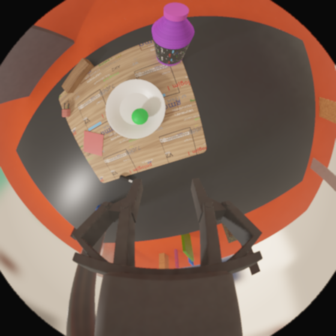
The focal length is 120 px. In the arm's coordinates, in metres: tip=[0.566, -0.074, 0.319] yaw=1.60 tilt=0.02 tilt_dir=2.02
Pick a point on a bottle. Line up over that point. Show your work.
Bottle: pixel (172, 37)
Going straight down, the gripper lands at: (164, 127)
Error right in the picture ≈ 0.011 m
Error up in the picture ≈ 0.178 m
Picture right, in the arm's axes = (cos(yaw), sin(yaw)) = (cos(1.60), sin(1.60)) = (-0.029, 1.000)
Picture up, in the arm's axes = (-sin(yaw), cos(yaw)) = (-1.000, -0.029)
Move = error right * picture right + error up * picture up = 0.011 * (-0.029, 1.000) + 0.178 * (-1.000, -0.029) = (-0.178, 0.006) m
Target = tip + move = (0.566, -0.074) + (-0.178, 0.006) = (0.388, -0.068) m
Distance to move = sqrt((-0.178)^2 + 0.006^2) = 0.178 m
Lined up already (within 0.02 m)? 0.178 >= 0.02, so no
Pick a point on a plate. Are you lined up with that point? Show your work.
Plate: pixel (131, 101)
Going straight down, the gripper lands at: (164, 127)
Error right in the picture ≈ -0.085 m
Error up in the picture ≈ 0.078 m
Picture right, in the arm's axes = (cos(yaw), sin(yaw)) = (cos(1.60), sin(1.60)) = (-0.029, 1.000)
Picture up, in the arm's axes = (-sin(yaw), cos(yaw)) = (-1.000, -0.029)
Move = error right * picture right + error up * picture up = -0.085 * (-0.029, 1.000) + 0.078 * (-1.000, -0.029) = (-0.076, -0.087) m
Target = tip + move = (0.566, -0.074) + (-0.076, -0.087) = (0.490, -0.161) m
Distance to move = sqrt((-0.076)^2 + (-0.087)^2) = 0.116 m
Lined up (within 0.02 m)? 0.116 >= 0.02, so no
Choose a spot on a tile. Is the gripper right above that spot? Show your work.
Tile: pixel (93, 143)
Going straight down, the gripper lands at: (164, 127)
Error right in the picture ≈ -0.226 m
Error up in the picture ≈ -0.031 m
Picture right, in the arm's axes = (cos(yaw), sin(yaw)) = (cos(1.60), sin(1.60)) = (-0.029, 1.000)
Picture up, in the arm's axes = (-sin(yaw), cos(yaw)) = (-1.000, -0.029)
Move = error right * picture right + error up * picture up = -0.226 * (-0.029, 1.000) + (-0.031) * (-1.000, -0.029) = (0.038, -0.225) m
Target = tip + move = (0.566, -0.074) + (0.038, -0.225) = (0.604, -0.299) m
Distance to move = sqrt(0.038^2 + (-0.225)^2) = 0.228 m
Lined up (within 0.02 m)? 0.228 >= 0.02, so no
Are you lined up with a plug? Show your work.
Plug: pixel (125, 178)
Going straight down, the gripper lands at: (164, 127)
Error right in the picture ≈ -0.133 m
Error up in the picture ≈ -0.160 m
Picture right, in the arm's axes = (cos(yaw), sin(yaw)) = (cos(1.60), sin(1.60)) = (-0.029, 1.000)
Picture up, in the arm's axes = (-sin(yaw), cos(yaw)) = (-1.000, -0.029)
Move = error right * picture right + error up * picture up = -0.133 * (-0.029, 1.000) + (-0.160) * (-1.000, -0.029) = (0.164, -0.128) m
Target = tip + move = (0.566, -0.074) + (0.164, -0.128) = (0.730, -0.202) m
Distance to move = sqrt(0.164^2 + (-0.128)^2) = 0.208 m
Lined up (within 0.02 m)? 0.208 >= 0.02, so no
